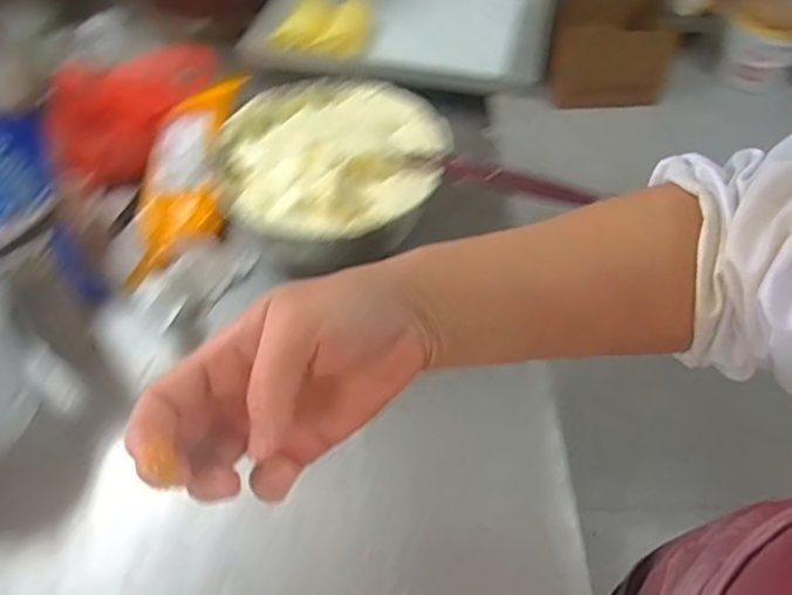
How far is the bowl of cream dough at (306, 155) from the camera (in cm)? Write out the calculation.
Edge pixels: (213, 148), (453, 148)
Real span: about 29.1 cm
Span in pixels = 453 - 213 = 240 px
Focal length: about 680 px
Distance = focal length * real span / span in pixels = 680 * 29.1 / 240 = 82.5 cm
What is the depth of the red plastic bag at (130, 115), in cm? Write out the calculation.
Edge pixels: (53, 78), (215, 78)
Real span: about 21.7 cm
Span in pixels = 215 - 53 = 162 px
Distance = focal length * real span / span in pixels = 680 * 21.7 / 162 = 91.1 cm
